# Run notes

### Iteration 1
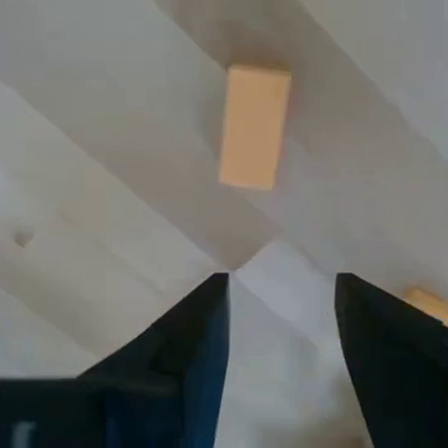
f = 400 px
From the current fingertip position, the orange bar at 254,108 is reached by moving 0.2 inches left, 1.5 inches up and 4.4 inches forward.

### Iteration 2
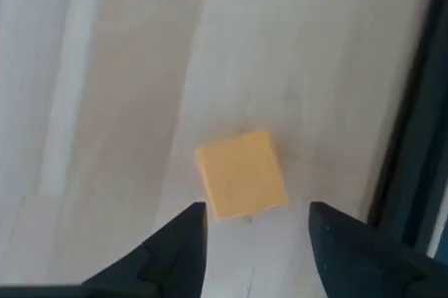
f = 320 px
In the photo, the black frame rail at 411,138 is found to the right of the gripper.
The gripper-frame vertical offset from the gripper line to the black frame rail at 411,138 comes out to 0.7 inches up.

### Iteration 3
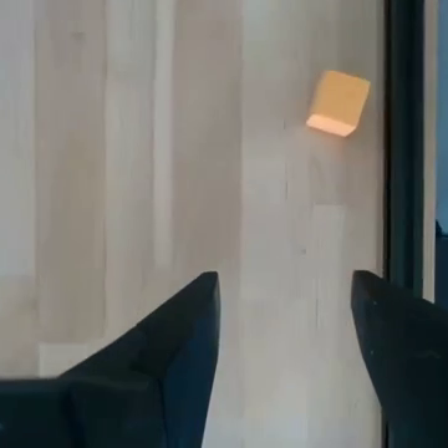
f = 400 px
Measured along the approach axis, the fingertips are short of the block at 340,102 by 6.6 inches.

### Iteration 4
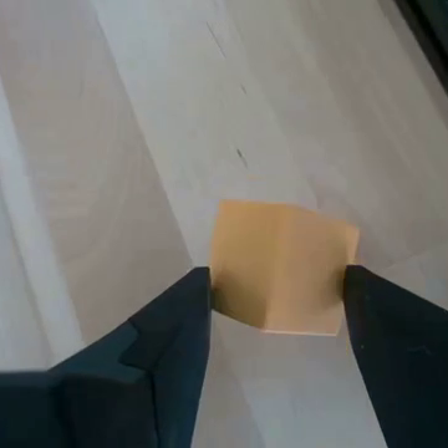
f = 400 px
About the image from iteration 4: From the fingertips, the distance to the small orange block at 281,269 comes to 0.5 inches.
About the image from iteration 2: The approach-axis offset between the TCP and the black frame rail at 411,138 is 1.6 inches.
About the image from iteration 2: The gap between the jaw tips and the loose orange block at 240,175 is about 0.9 inches.
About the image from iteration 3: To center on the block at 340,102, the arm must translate right.
